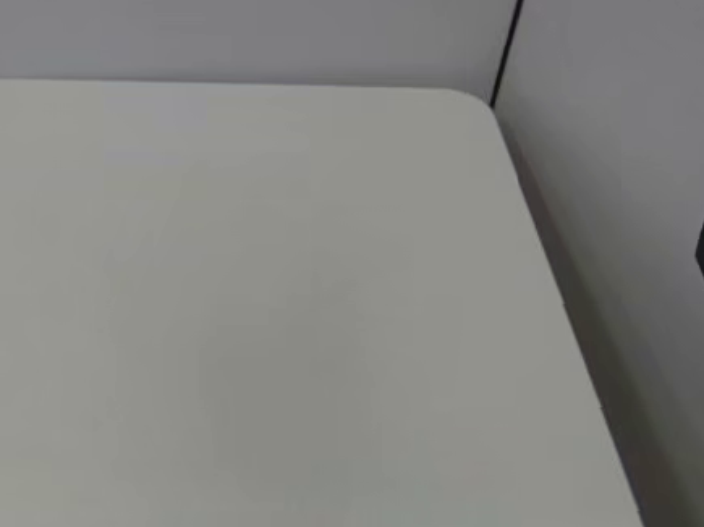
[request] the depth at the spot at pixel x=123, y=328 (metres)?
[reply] Depth: 0.576 m.
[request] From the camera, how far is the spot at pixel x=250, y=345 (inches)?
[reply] 22.9 in from the camera.
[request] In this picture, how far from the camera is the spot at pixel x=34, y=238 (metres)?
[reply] Its depth is about 0.620 m.
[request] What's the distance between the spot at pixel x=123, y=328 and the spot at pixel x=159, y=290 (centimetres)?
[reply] About 3.7 cm apart.
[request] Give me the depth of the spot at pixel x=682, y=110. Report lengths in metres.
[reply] Around 0.621 m.
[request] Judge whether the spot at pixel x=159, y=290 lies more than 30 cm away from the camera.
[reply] yes
